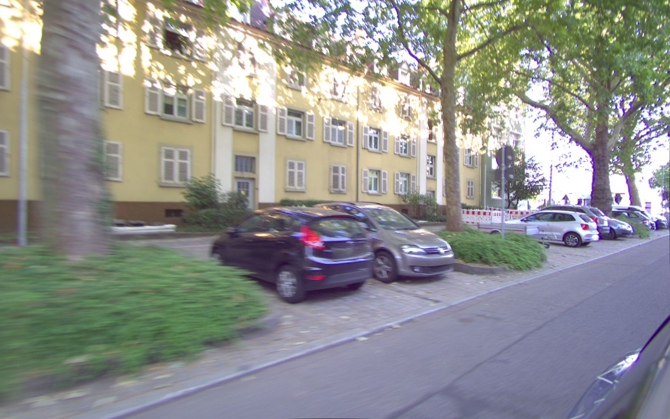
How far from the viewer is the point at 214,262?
7.26 meters

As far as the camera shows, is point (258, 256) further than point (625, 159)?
No

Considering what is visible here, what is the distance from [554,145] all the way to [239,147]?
96.6 ft

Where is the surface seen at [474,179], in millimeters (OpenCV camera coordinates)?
(14015, -2398, 33836)

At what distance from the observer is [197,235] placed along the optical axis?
12.9 m

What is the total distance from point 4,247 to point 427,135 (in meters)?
27.7

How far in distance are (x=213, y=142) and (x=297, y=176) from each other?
5.29 m

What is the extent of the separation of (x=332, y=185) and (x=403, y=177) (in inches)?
297

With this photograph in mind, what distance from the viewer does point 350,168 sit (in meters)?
23.2

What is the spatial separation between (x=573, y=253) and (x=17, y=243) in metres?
14.2

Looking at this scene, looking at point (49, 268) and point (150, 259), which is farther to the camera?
point (150, 259)

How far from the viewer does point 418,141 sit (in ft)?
91.8

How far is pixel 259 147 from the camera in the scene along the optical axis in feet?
61.5

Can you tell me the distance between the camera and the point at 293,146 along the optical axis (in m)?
20.3

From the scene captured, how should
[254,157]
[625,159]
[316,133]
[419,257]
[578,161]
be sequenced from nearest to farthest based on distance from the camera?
[419,257], [254,157], [316,133], [625,159], [578,161]

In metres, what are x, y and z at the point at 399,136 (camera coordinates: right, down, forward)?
(5.27, -5.10, 26.41)

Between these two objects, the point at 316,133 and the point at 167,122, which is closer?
the point at 167,122

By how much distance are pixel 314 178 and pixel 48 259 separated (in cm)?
1764

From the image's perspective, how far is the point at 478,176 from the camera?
3439 cm

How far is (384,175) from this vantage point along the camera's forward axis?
1000 inches

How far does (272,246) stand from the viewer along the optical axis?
18.6 feet

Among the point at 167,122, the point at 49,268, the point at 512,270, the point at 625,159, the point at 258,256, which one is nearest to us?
the point at 49,268

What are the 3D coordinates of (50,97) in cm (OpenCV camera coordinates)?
(-324, -120, 402)
